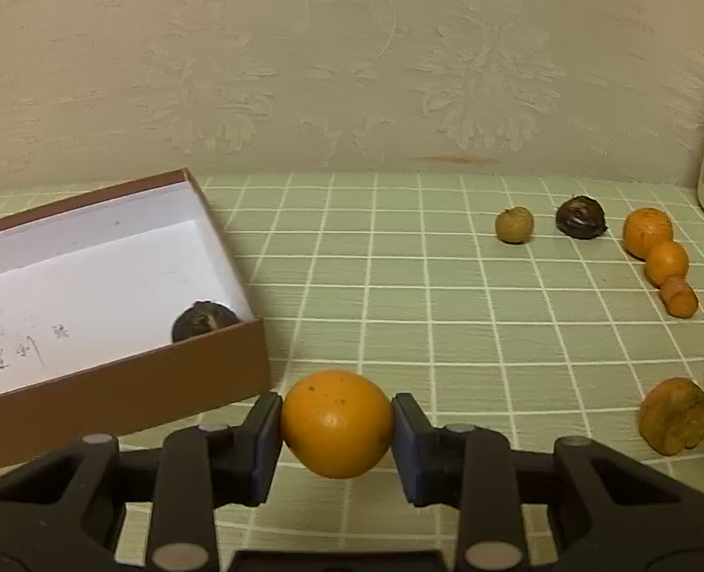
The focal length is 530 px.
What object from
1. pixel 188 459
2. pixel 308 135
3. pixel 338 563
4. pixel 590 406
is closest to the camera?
pixel 338 563

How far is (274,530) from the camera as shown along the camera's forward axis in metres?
0.194

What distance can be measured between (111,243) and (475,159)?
328 mm

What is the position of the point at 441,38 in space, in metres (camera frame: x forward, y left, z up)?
(0.418, -0.078, 0.213)

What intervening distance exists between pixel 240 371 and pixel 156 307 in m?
0.102

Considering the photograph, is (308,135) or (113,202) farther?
(308,135)

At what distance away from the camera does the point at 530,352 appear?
274 millimetres

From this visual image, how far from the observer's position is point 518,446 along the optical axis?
22.5 cm

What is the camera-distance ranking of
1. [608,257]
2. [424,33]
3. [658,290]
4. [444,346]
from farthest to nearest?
[424,33] → [608,257] → [658,290] → [444,346]

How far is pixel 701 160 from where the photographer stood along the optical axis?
0.448 m

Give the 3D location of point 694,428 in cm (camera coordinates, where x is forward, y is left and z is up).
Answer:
(20.2, -15.8, -6.6)

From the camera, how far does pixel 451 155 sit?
478 mm

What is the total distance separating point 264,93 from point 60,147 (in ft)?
0.767

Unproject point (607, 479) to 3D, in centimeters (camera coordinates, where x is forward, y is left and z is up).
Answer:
(8.5, -4.7, -3.6)

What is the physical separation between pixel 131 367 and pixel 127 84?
35.1cm

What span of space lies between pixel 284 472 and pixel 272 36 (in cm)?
36.5

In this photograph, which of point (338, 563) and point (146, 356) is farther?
point (146, 356)

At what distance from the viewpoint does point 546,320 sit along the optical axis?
0.296 m

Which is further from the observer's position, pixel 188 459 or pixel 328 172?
pixel 328 172

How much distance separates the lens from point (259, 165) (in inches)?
19.49

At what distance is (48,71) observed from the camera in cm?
44.1

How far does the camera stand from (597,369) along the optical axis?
0.853 ft

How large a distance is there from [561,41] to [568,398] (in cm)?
32.5
